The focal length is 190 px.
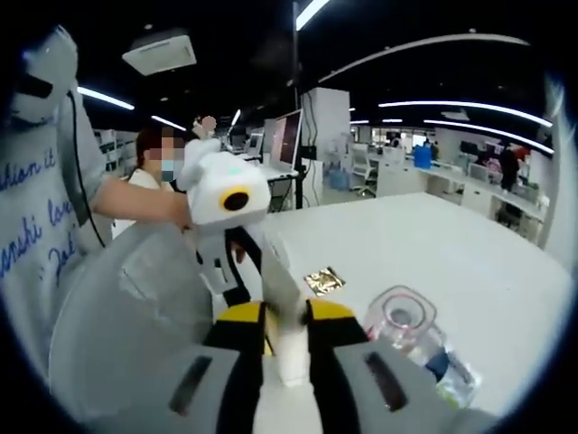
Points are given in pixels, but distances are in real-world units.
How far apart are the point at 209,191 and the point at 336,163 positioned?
4.286 m

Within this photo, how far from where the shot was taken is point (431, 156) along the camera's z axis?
2.117 meters

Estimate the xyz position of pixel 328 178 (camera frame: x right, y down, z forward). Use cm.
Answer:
(84.8, -77.3, 379.0)

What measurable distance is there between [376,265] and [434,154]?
5.442 meters

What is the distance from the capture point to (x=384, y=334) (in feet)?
0.277

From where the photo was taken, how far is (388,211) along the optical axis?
2.209 feet

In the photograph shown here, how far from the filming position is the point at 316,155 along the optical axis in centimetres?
447.4

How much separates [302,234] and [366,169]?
10.224 feet

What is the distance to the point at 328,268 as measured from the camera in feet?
1.247

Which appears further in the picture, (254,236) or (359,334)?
(254,236)

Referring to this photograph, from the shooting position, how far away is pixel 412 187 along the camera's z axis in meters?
2.277

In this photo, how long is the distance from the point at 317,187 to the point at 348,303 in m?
1.989

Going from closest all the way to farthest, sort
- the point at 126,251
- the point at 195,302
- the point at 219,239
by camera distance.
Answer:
the point at 219,239 < the point at 126,251 < the point at 195,302

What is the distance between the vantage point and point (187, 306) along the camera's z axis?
0.280 m

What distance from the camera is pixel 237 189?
0.145m

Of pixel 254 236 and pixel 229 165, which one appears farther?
pixel 254 236

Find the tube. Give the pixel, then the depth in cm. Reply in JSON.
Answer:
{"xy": [282, 298], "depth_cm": 9.8}

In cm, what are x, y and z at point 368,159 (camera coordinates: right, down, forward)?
(146.6, -102.4, 311.1)
